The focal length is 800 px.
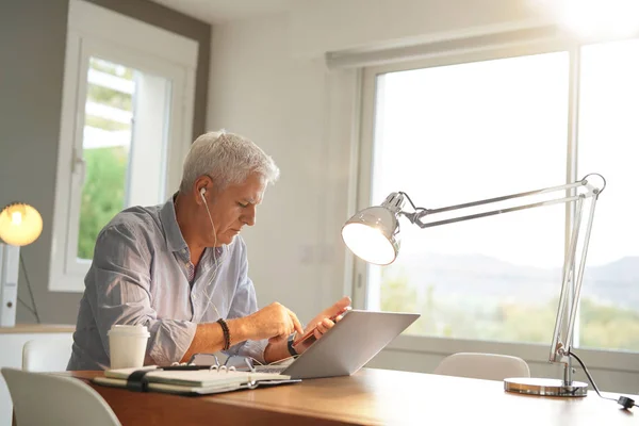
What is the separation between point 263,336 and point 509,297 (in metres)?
2.11

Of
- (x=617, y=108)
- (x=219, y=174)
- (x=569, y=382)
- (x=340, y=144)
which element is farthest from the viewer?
(x=340, y=144)

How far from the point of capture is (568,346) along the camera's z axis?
70.3 inches

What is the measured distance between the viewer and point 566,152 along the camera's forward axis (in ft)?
12.1

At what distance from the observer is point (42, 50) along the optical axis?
4.02 m

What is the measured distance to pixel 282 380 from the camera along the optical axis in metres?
1.67

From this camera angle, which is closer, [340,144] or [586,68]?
[586,68]

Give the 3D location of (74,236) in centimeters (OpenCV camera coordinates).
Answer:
(-126, 12, 414)

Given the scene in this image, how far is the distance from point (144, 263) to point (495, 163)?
7.55 ft

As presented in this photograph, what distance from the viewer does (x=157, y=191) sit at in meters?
4.65

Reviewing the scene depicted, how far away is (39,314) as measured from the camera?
3.97 meters

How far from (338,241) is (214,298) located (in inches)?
78.0

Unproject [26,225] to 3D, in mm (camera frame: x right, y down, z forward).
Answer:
(-1288, 54, 3525)

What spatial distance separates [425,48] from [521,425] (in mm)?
2973

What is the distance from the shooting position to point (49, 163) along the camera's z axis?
4.01 m

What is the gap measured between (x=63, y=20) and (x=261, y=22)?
116cm

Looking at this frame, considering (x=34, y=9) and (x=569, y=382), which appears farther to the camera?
(x=34, y=9)

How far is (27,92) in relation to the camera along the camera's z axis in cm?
394

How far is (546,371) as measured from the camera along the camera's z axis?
361cm

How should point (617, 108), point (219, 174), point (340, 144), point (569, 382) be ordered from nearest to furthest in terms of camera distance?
point (569, 382), point (219, 174), point (617, 108), point (340, 144)

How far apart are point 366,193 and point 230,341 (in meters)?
2.46

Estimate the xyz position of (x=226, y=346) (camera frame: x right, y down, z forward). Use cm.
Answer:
(-23, 32, 195)

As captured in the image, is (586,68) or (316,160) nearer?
(586,68)
